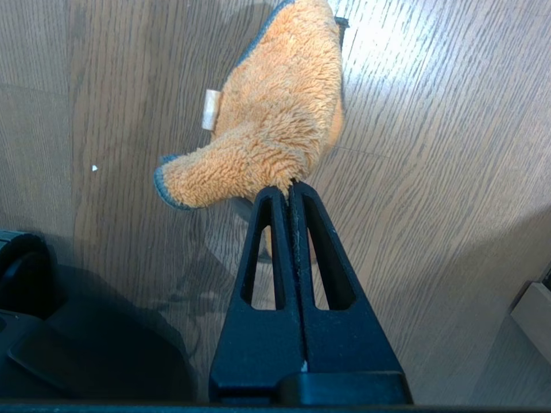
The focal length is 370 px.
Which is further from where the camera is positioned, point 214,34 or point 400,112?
point 400,112

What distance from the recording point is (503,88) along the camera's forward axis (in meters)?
0.414

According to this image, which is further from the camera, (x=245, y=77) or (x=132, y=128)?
(x=132, y=128)

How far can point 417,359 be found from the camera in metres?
0.569

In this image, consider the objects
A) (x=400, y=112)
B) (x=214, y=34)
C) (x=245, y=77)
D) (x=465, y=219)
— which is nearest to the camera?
(x=245, y=77)

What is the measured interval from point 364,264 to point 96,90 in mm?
398

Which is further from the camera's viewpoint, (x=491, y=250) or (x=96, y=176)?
(x=491, y=250)

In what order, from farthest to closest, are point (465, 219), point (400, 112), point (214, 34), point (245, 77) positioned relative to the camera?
point (465, 219) → point (400, 112) → point (214, 34) → point (245, 77)

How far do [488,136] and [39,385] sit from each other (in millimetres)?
522

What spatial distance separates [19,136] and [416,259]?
53.2 cm

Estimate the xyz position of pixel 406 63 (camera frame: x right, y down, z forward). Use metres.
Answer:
(0.139, -0.154, 0.401)

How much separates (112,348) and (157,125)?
272 millimetres

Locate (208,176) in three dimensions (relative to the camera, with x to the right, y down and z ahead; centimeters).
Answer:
(-2.9, -1.3, 15.3)

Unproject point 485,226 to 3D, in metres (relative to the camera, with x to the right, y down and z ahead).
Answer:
(0.265, 0.025, 0.480)

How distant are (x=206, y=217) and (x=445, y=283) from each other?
337 mm

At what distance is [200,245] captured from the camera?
490 mm

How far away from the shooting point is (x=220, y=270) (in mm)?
506

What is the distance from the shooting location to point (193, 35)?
0.387m

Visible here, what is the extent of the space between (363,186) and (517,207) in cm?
19.7

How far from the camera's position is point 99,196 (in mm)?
462

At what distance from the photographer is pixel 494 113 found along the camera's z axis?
42.4 cm

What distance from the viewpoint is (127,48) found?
39.1 centimetres

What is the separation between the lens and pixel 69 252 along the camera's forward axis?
0.498 m
